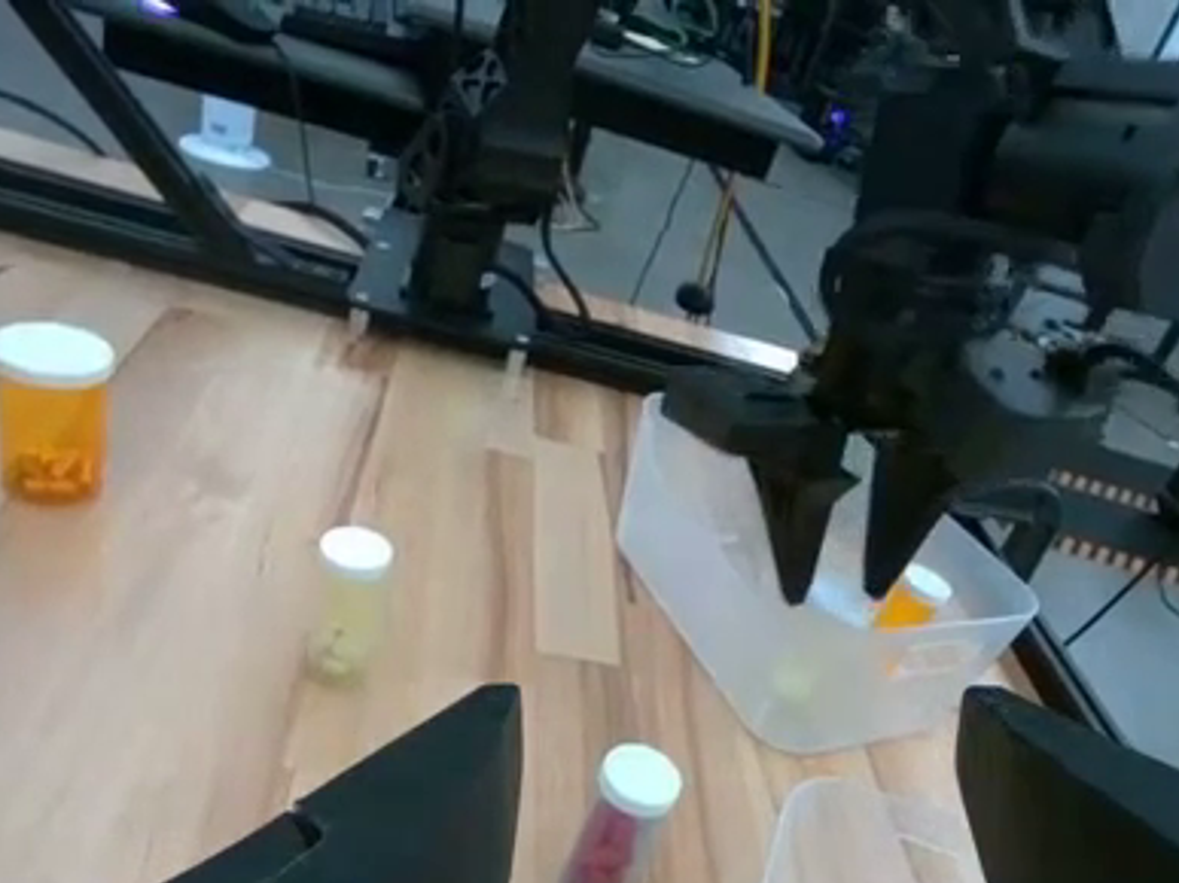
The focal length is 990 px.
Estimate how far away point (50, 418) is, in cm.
39.9
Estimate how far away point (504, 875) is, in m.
0.097
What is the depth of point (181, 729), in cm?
34.8
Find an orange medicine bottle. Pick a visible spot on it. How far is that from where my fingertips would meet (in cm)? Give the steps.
Where the fingertips would meet: at (759, 720), depth ≈ 10.9 cm
Orange medicine bottle: at (53, 360), depth ≈ 39.3 cm
Ahead = object depth - fingertip depth = 39.3 - 10.9 = 28.4 cm
Right of the fingertips ≈ -25.6 cm
Down from the fingertips ≈ -9.6 cm
Straight-line distance = sqrt(ahead^2 + right^2 + down^2) = sqrt(28.4^2 + (-25.6)^2 + (-9.6)^2) = 39.4 cm
